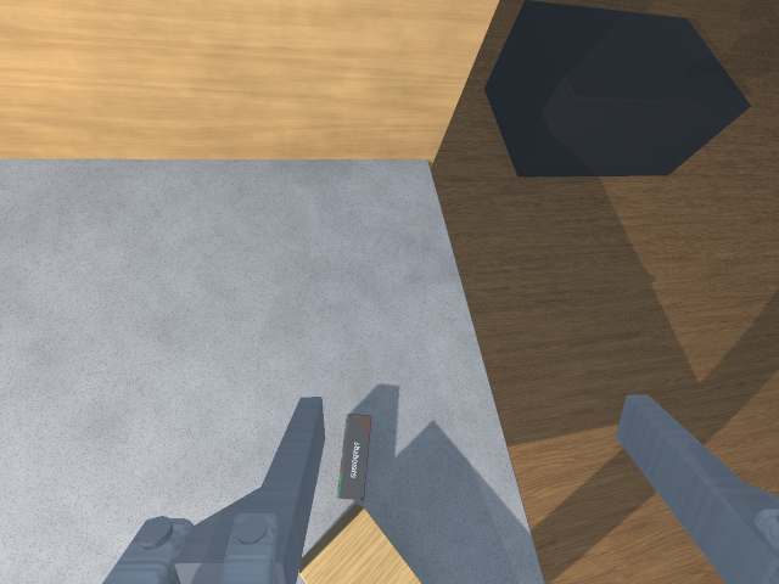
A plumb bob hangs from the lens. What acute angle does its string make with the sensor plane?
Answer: 62°.
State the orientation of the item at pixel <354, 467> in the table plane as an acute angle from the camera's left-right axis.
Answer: 86°.
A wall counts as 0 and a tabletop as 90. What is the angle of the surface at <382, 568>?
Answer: 90°.
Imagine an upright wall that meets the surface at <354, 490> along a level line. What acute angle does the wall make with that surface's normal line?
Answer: 0°.
